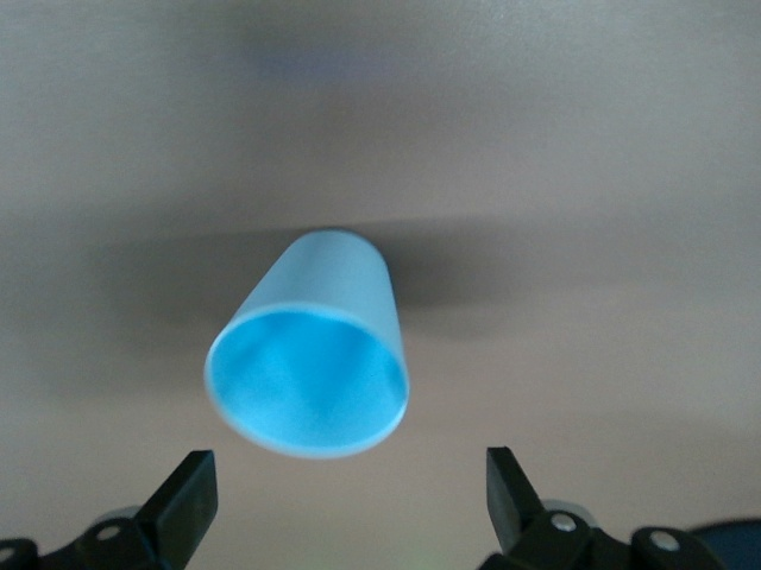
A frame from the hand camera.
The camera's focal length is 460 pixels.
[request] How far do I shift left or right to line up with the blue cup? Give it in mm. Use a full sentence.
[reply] The lateral offset of the blue cup from the gripper fingertips is 26mm to the left.
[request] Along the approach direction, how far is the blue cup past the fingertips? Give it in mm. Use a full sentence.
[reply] Measured along the approach axis, the fingertips are short of the blue cup by 66mm.
